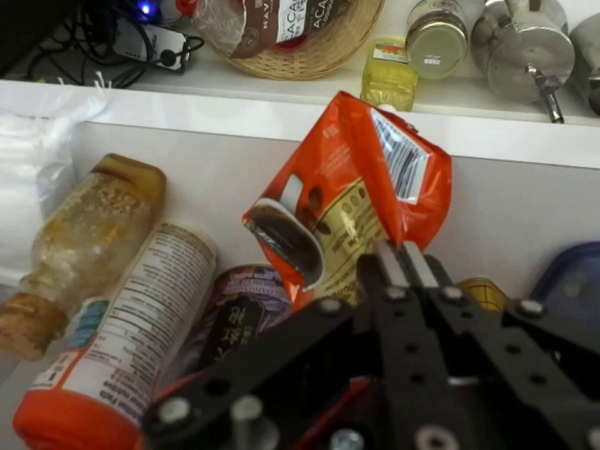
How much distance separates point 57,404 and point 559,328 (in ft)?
0.672

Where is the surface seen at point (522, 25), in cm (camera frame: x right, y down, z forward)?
(25.6, -22.9, 52.2)

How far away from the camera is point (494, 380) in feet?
0.306

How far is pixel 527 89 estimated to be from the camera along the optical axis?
55.6cm

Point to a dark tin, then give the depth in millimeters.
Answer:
[240, 307], 279 millimeters

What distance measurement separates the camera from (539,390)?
8.5 centimetres

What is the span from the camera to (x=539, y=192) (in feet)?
0.748

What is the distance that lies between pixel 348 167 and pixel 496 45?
46.3 cm

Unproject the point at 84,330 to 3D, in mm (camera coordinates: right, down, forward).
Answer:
(-107, 52, 230)

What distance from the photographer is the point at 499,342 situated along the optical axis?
3.92 inches

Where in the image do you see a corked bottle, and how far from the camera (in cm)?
[90, 232], 22.9 cm

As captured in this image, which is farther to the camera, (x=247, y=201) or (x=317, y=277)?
(x=247, y=201)

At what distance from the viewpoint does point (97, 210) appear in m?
0.239

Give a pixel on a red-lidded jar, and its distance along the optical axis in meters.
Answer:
[122,330], 0.234 meters

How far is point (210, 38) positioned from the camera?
0.604 meters

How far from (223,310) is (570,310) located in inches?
7.67

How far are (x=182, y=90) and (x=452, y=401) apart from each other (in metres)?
0.697

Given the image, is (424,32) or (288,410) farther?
(424,32)

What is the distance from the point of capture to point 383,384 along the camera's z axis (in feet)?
0.296
